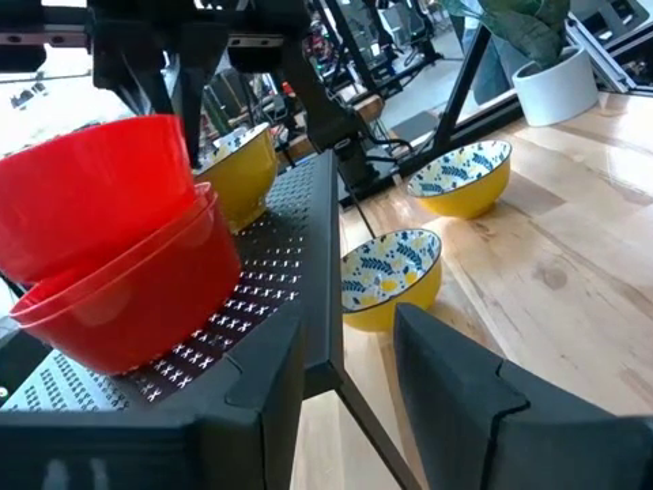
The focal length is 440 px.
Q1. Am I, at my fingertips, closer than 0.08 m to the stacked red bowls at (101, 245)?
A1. No.

